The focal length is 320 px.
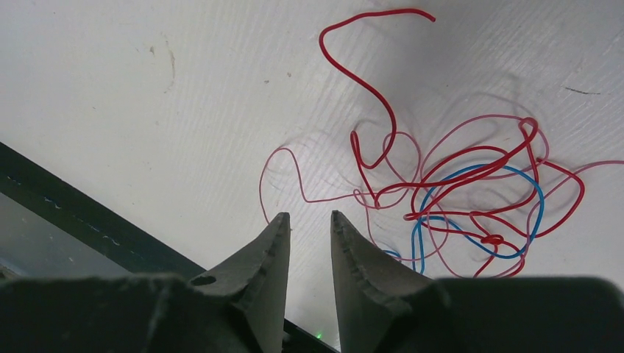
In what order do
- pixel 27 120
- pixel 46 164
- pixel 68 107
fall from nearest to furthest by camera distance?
1. pixel 68 107
2. pixel 27 120
3. pixel 46 164

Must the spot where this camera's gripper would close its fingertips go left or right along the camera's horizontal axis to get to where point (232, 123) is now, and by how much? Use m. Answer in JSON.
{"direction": "left", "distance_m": 0.056}

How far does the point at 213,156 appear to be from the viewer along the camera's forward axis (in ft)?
0.829

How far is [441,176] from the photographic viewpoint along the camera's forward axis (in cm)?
19.3

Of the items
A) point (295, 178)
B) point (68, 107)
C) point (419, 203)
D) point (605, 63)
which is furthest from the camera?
point (68, 107)

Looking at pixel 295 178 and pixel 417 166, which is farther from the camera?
pixel 295 178

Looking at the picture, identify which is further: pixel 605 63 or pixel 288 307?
pixel 288 307

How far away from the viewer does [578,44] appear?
133mm

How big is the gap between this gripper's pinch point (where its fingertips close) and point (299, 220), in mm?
114

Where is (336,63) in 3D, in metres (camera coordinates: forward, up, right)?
(0.175, 0.064, 0.013)

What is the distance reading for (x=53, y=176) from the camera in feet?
1.212

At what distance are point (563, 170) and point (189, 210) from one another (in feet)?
0.959

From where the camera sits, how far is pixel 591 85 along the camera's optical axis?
0.140 metres

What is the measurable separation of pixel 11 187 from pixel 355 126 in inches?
19.57

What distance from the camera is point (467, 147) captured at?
17.7 cm

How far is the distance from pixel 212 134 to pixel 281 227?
5.72 inches

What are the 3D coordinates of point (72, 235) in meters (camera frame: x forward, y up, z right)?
(0.455, -0.082, -0.347)

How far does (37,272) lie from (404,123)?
0.798 meters

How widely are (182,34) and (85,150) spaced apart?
193 mm

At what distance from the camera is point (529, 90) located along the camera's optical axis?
14.9cm

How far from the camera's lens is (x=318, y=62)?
17.8cm

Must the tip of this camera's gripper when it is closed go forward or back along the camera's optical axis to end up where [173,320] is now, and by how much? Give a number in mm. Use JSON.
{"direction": "back", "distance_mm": 116}

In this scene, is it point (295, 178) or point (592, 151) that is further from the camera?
point (295, 178)

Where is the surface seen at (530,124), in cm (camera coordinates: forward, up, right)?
(14.8, 2.6, 10.3)

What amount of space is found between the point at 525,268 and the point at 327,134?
161 millimetres

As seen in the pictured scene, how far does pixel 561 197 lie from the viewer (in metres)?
0.174

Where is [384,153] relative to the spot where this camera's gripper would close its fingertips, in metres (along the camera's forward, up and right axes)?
(0.048, 0.034, 0.046)
